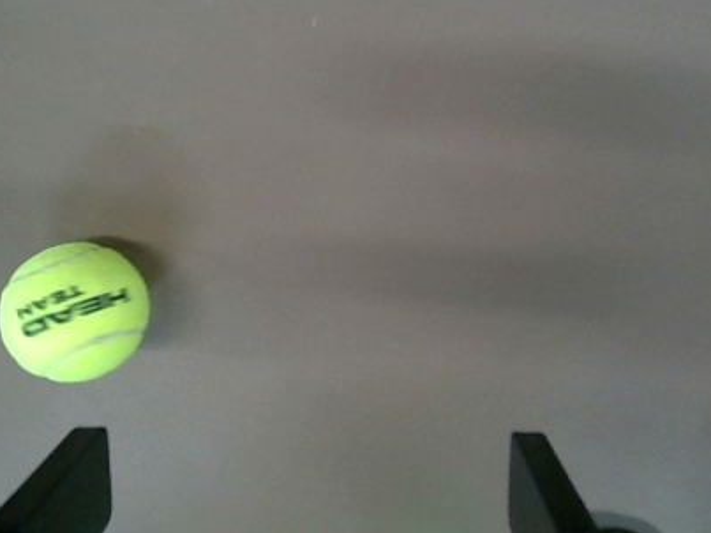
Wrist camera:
open gripper how much for the tennis ball? Looks like 6.7 cm.
Give the depth of the tennis ball relative to the camera. It's roughly 31.4 cm from the lens.
